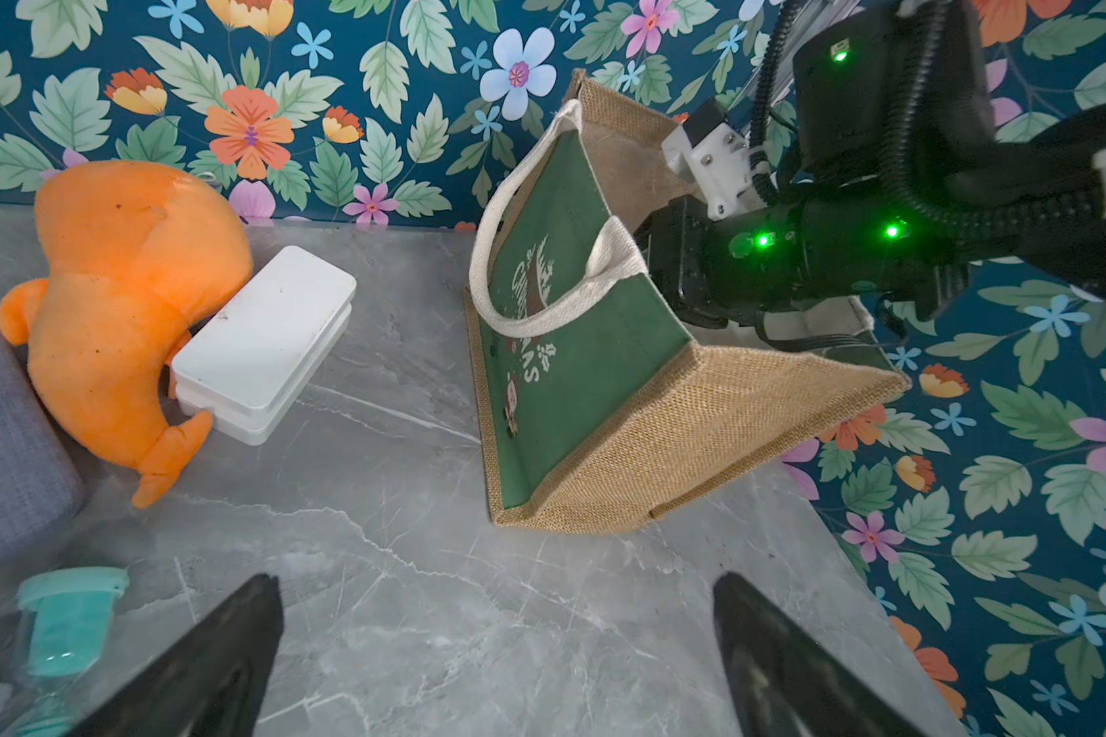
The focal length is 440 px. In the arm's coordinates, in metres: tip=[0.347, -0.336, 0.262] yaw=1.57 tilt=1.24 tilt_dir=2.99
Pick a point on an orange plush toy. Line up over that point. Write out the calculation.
Orange plush toy: pixel (125, 291)
Going straight down, the gripper lands at: (337, 708)
Error right in the picture: about -0.186 m
Error up in the picture: about 0.185 m
Picture right, in the arm's axes = (cos(yaw), sin(yaw)) = (cos(1.57), sin(1.57)) = (0.001, 1.000)
Picture up, in the arm's axes = (-sin(yaw), cos(yaw)) = (-1.000, 0.001)
Move = error right * picture right + error up * picture up = -0.186 * (0.001, 1.000) + 0.185 * (-1.000, 0.001) = (-0.185, -0.186) m
Goal = tip + move = (0.347, -0.336) + (-0.185, -0.186) = (0.162, -0.522) m
Distance to move = sqrt((-0.185)^2 + (-0.186)^2) = 0.262 m
Already lined up (within 0.02 m)? 0.262 >= 0.02, so no
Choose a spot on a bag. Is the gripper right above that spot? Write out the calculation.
Bag: pixel (576, 370)
Going straight down, the gripper lands at: (337, 708)
Error right in the picture: about 0.086 m
Error up in the picture: about 0.147 m
Picture right, in the arm's axes = (cos(yaw), sin(yaw)) = (cos(1.57), sin(1.57)) = (0.001, 1.000)
Picture up, in the arm's axes = (-sin(yaw), cos(yaw)) = (-1.000, 0.001)
Move = error right * picture right + error up * picture up = 0.086 * (0.001, 1.000) + 0.147 * (-1.000, 0.001) = (-0.147, 0.086) m
Goal = tip + move = (0.347, -0.336) + (-0.147, 0.086) = (0.200, -0.250) m
Distance to move = sqrt((-0.147)^2 + 0.086^2) = 0.170 m
Lined up (within 0.02 m)? 0.170 >= 0.02, so no
